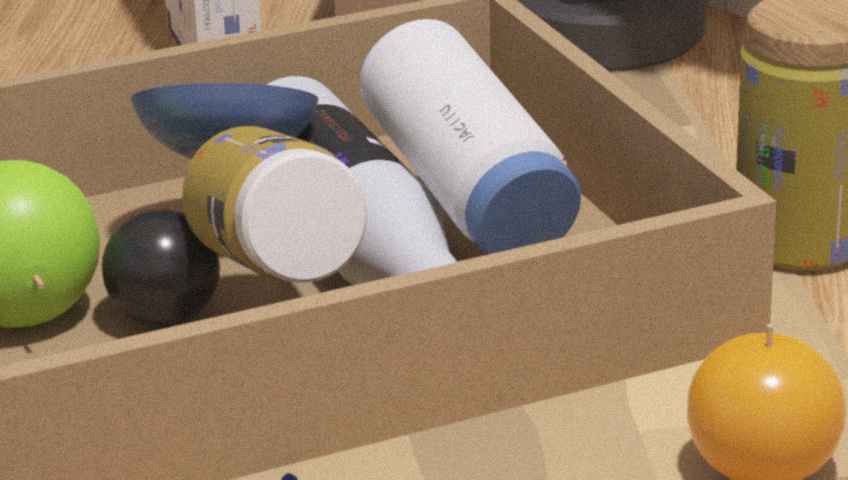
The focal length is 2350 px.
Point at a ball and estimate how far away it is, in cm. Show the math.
Pixel: (159, 268)
Endpoints: (120, 225), (196, 313)
Span in the image = sqrt((196 - 120)^2 + (313 - 225)^2) = 116 px
Actual span: about 5.5 cm
Depth = focal length * actual span / span in the image = 2350 * 5.5 / 116 = 111.4 cm
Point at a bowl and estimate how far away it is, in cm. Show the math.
Pixel: (219, 111)
Endpoints: (144, 126), (315, 107)
Span in the image = sqrt((315 - 144)^2 + (126 - 107)^2) = 172 px
Actual span: about 8.5 cm
Depth = focal length * actual span / span in the image = 2350 * 8.5 / 172 = 116.1 cm
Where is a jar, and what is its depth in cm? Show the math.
Pixel: (274, 204)
Endpoints: (244, 265), (306, 142)
Span in the image = sqrt((306 - 244)^2 + (265 - 142)^2) = 138 px
Actual span: about 6.2 cm
Depth = focal length * actual span / span in the image = 2350 * 6.2 / 138 = 105.6 cm
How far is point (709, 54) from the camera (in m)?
1.422
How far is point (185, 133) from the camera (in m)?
1.145
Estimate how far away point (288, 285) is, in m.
1.169
